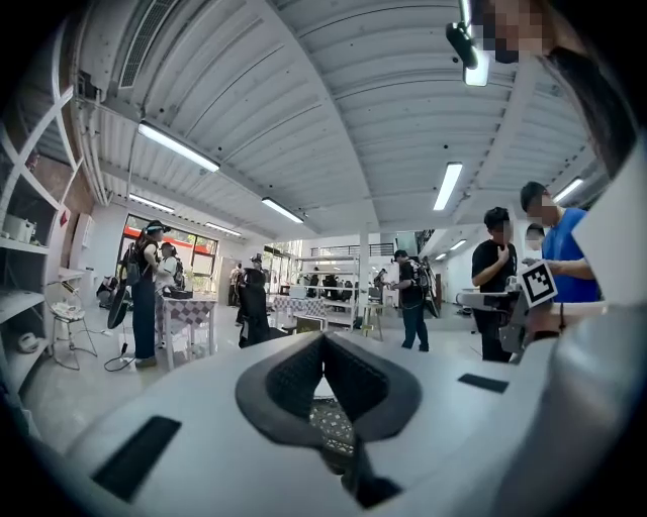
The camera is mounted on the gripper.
less depth (the spot at (214,171) vs the spot at (330,229)) = spot at (214,171)
less depth (the spot at (366,151) vs the spot at (293,187)) = spot at (366,151)
less depth (the spot at (451,201) vs the spot at (220,173)) = spot at (220,173)
lens-to-spot at (221,209) distance (m) = 3.58
the spot at (451,201) ↔ the spot at (293,187) distance (m) = 3.35
